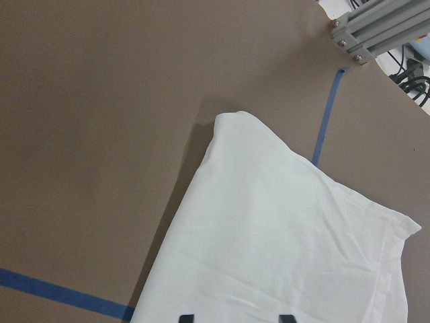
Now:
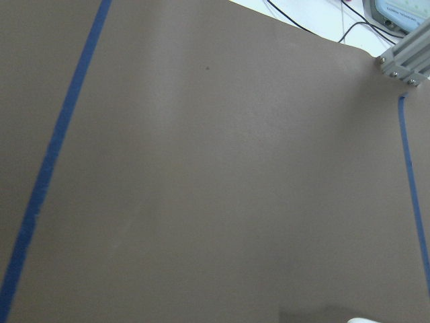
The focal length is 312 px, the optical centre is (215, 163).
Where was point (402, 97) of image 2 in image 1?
[342, 71]
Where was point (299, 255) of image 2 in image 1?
[161, 188]
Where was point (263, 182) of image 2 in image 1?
[148, 100]
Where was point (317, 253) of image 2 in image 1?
[183, 192]
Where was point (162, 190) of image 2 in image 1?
[10, 64]
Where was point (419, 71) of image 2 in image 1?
[368, 48]
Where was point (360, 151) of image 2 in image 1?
[275, 107]
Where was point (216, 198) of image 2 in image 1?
[79, 97]
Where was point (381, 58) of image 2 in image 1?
[335, 21]
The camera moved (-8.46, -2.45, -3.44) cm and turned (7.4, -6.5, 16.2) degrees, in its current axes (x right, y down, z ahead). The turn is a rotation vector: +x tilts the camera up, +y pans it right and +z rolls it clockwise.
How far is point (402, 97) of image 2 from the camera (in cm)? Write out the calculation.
In image 1: (342, 71)
Lens distortion: small
Corrected for the turn = (342, 71) rotated by (-7.4, 6.5, -16.2) degrees = (353, 73)
Parallax in x = 353 - 402 = -49 px
Pixels from centre = 353 - 215 = 138 px
Depth = (focal length · move right - pixels from centre · move ahead) / parallax = (312 · (-8.46) - 138 · (-3.44)) / (-49) = (-2639.52 - (-474.72)) / (-49) = -2164.8 / (-49) = 44.2 cm
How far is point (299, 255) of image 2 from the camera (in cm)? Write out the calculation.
In image 1: (161, 188)
Lens distortion: small
Corrected for the turn = (161, 188) rotated by (-7.4, 6.5, -16.2) degrees = (211, 238)
Parallax in x = 211 - 299 = -88 px
Pixels from centre = 211 - 215 = -4 px
Depth = (focal length · move right - pixels from centre · move ahead) / parallax = (312 · (-8.46) - (-4) · (-3.44)) / (-88) = (-2639.52 - 13.76) / (-88) = -2653.28 / (-88) = 30.2 cm
